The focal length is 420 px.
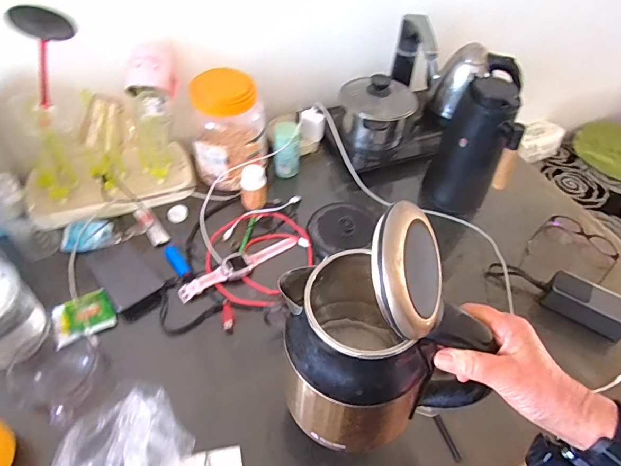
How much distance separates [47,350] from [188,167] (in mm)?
425

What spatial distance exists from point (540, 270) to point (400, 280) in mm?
688

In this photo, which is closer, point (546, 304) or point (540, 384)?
point (540, 384)

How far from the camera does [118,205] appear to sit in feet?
2.62

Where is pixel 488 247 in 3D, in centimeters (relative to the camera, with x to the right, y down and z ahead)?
(33.3, 2.6, 78.7)

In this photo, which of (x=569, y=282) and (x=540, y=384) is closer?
(x=540, y=384)

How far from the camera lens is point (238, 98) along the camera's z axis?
0.77 meters

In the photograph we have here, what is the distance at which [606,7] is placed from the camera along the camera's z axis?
160.1 centimetres

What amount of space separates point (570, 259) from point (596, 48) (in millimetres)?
1336

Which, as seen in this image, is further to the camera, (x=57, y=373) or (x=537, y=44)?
(x=537, y=44)

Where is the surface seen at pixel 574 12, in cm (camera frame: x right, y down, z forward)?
(104.3, -86.8, 166.4)

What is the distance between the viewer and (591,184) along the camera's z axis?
1.41 meters

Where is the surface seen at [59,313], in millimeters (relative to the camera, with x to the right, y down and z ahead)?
(-399, 128, 672)

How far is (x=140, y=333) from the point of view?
26.47 inches

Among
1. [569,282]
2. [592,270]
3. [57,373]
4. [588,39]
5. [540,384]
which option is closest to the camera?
[540,384]

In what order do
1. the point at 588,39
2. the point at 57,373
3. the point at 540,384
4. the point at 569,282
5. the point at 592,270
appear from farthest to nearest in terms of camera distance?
the point at 588,39
the point at 592,270
the point at 569,282
the point at 57,373
the point at 540,384

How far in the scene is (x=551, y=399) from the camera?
1.077 ft

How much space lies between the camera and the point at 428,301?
32.6 cm

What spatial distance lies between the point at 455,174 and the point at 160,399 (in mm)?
644

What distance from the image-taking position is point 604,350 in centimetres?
69.1

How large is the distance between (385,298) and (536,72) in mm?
1955

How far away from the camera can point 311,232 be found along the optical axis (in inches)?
31.30

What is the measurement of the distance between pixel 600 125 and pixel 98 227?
1.67 metres
